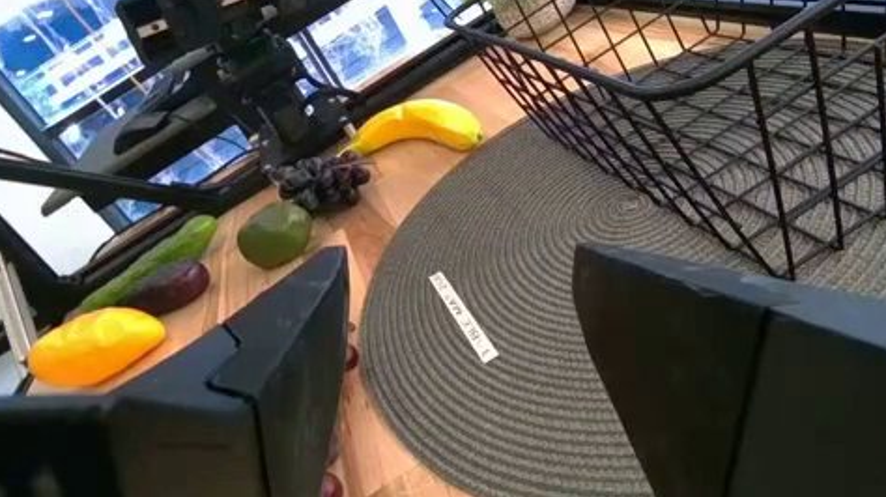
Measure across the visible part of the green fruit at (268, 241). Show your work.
Physical span ≈ 6.5 cm
Edges: (250, 260), (301, 209)
Span in pixels = √((301 - 250)² + (260 - 209)²) = 72 px
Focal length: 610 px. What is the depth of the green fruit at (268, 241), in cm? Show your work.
Distance = focal length × physical span / span in pixels = 610 × 6.5 / 72 = 55.1 cm
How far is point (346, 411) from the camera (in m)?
0.347
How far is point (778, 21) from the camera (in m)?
0.464
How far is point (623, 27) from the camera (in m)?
0.604
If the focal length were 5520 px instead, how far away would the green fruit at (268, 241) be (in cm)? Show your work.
Distance = focal length × physical span / span in pixels = 5520 × 6.5 / 72 = 498.3 cm
